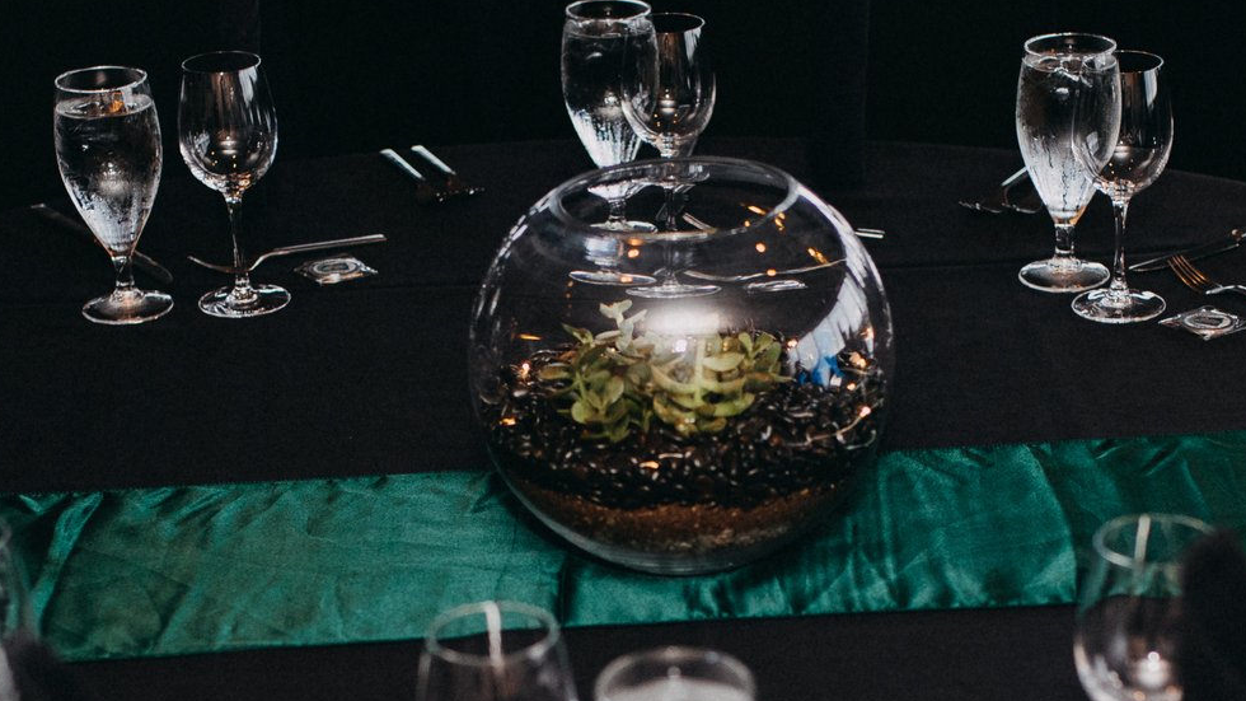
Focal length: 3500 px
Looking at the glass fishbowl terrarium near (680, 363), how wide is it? 0.24 m
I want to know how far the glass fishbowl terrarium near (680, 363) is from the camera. 1.96 m
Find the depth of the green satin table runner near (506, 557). 2.07 m
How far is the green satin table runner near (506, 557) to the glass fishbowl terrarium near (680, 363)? 0.18 m
